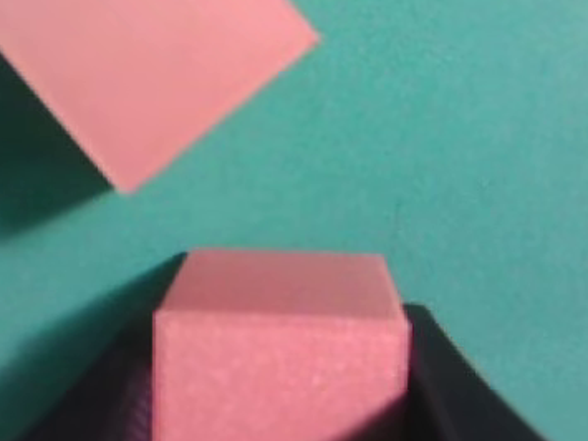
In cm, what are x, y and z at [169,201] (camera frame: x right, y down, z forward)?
(-1.9, -0.3, 12.6)

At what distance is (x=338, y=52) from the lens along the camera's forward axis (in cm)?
12.4

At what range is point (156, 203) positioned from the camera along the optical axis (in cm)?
12.5

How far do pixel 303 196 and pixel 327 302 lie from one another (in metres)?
0.027

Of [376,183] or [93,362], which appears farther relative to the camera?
[376,183]

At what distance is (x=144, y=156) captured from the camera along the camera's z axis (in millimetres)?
95

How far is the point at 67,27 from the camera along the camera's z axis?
0.092 metres

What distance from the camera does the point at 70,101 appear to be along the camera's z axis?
3.67 inches

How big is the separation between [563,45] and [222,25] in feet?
0.200

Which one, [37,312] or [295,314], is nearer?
[295,314]

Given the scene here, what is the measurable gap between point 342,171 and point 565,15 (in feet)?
0.140

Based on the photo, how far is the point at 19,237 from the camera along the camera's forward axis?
12.5 centimetres

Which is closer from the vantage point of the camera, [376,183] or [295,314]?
[295,314]

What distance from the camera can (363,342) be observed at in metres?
0.100

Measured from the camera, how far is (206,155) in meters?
0.125

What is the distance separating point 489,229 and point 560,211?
0.46 inches

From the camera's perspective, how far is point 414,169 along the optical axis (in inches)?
5.04

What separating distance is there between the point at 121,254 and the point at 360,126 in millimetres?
42

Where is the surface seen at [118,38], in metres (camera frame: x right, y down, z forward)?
(-0.020, -0.021, 0.092)

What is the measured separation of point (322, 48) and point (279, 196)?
24mm

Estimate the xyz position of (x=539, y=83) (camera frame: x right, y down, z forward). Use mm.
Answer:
(39, -21, 127)
